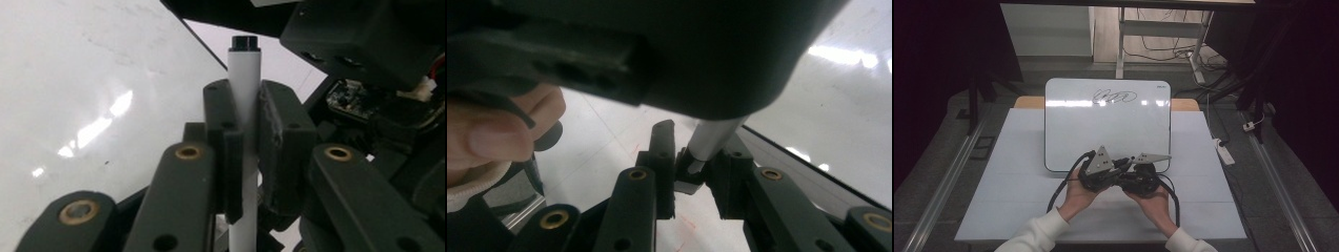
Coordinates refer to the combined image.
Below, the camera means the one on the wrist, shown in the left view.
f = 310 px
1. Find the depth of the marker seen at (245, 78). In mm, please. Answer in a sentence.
The range from the camera to the marker seen at (245, 78) is 104 mm.
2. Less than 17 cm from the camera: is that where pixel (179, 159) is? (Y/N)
Y
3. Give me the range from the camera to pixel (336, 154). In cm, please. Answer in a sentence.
Relative to the camera, pixel (336, 154) sits at a depth of 8 cm.
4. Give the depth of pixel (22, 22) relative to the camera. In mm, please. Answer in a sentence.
Pixel (22, 22) is at a depth of 209 mm.
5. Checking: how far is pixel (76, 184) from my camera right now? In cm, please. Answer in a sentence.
The distance between the lens and pixel (76, 184) is 19 cm.
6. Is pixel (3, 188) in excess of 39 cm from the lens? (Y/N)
N
